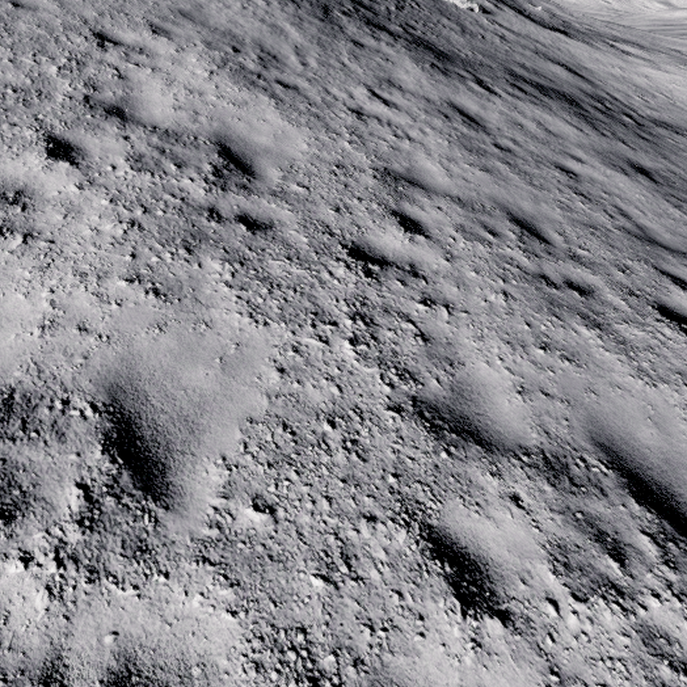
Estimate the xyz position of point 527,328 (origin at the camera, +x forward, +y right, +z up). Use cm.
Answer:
(461, 203, 16)

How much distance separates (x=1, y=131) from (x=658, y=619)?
7732 mm

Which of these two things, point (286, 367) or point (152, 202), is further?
point (152, 202)

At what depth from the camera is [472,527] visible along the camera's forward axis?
3000mm

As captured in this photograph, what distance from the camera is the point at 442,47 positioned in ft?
40.7

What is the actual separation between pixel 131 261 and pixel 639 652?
5.01 m

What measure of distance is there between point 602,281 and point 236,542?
5.58 m

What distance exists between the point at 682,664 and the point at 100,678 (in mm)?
3551

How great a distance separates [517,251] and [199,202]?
4074 mm

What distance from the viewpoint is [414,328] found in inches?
167

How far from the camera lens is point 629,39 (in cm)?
2468

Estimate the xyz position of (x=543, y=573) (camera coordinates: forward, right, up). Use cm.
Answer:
(288, 141, -162)

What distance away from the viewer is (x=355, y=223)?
524 centimetres

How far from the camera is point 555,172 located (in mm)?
8057

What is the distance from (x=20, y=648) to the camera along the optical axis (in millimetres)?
2136

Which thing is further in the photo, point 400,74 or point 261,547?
point 400,74

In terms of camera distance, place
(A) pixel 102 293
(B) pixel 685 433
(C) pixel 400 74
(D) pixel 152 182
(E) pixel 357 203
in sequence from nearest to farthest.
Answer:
(A) pixel 102 293 → (B) pixel 685 433 → (D) pixel 152 182 → (E) pixel 357 203 → (C) pixel 400 74

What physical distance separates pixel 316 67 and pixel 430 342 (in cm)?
717

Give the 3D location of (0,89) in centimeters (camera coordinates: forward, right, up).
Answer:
(538, -426, 314)

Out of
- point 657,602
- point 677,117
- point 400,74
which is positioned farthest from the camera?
point 677,117

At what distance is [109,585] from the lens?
2.37 m

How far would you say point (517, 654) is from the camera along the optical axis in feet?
8.29

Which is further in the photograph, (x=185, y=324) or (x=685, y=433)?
(x=685, y=433)
